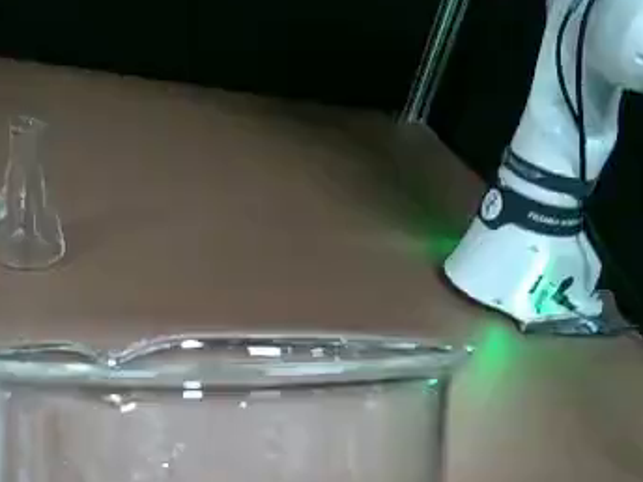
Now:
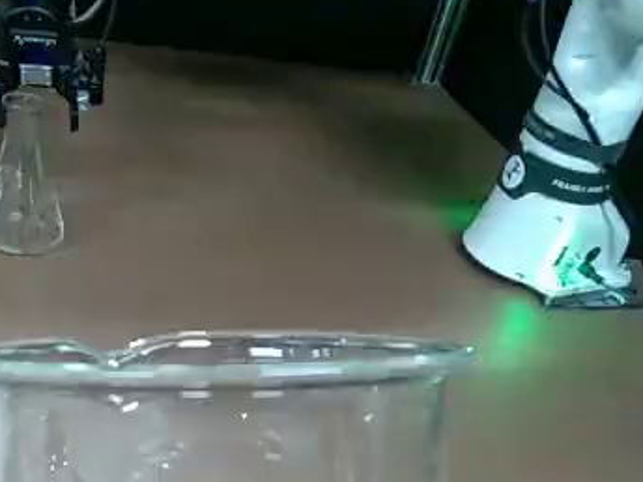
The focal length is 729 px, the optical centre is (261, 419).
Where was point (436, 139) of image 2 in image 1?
[421, 173]
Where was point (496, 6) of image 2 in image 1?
[480, 51]
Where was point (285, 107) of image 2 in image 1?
[277, 139]
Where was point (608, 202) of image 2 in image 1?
[581, 235]
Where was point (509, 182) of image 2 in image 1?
[487, 214]
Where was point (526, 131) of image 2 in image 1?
[504, 167]
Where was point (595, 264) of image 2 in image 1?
[568, 293]
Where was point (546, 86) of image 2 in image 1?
[526, 126]
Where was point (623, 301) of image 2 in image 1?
[595, 329]
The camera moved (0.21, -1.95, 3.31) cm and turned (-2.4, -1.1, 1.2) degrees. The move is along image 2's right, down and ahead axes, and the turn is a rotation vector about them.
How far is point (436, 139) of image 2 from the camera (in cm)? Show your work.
Same point in image 1: (421, 173)
Lens distortion: small
With the camera's turn undone = (421, 173) rotated by (2.4, 1.1, -1.2) degrees = (433, 134)
Shift in y = 134 - 139 = -5 px, too small to triangulate
Depth by eye: about 121.3 cm
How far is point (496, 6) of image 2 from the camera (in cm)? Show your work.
Same point in image 1: (480, 51)
Lens distortion: small
With the camera's turn undone = (480, 51) rotated by (2.4, 1.1, -1.2) degrees = (492, 5)
Shift in x = 492 - 496 = -4 px, too small to triangulate
Depth by eye: about 126.0 cm
